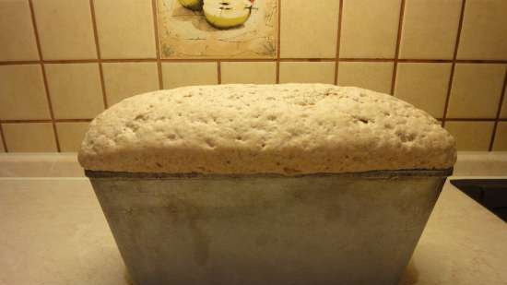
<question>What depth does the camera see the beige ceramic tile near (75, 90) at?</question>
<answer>The camera sees the beige ceramic tile near (75, 90) at a depth of 538 mm.</answer>
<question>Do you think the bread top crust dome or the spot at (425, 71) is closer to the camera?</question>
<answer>In the comparison between the bread top crust dome and the spot at (425, 71), the closer to the camera is the bread top crust dome.</answer>
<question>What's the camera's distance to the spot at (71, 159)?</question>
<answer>The camera sees the spot at (71, 159) at a depth of 569 mm.</answer>
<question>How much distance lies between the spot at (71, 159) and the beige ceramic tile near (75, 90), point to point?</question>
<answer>The beige ceramic tile near (75, 90) lies at a distance from the spot at (71, 159) of about 109 mm.</answer>
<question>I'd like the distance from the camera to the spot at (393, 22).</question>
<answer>The spot at (393, 22) appears at a camera distance of 506 mm.</answer>
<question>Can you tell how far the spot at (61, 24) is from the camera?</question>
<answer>Relative to the camera, the spot at (61, 24) sits at a depth of 507 mm.</answer>
